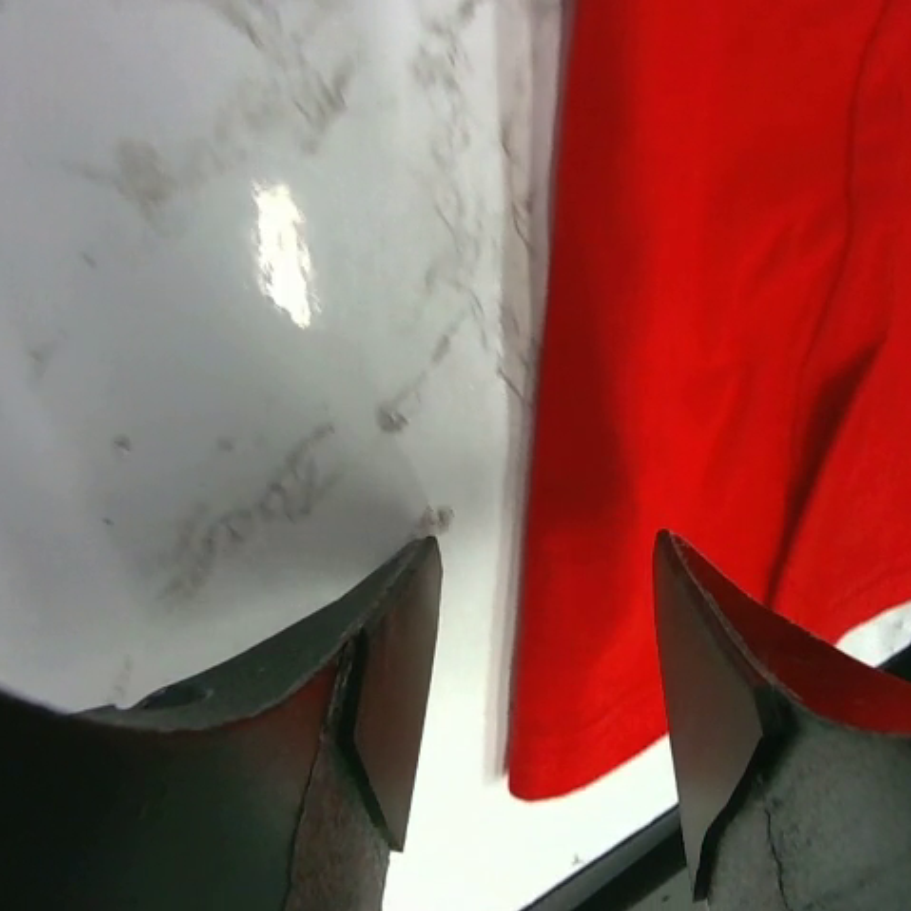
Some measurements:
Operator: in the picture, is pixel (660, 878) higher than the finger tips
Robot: no
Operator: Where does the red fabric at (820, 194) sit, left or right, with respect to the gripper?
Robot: right
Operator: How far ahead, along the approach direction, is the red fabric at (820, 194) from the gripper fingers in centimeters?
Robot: 8.7 centimeters
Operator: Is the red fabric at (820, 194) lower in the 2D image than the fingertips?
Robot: no
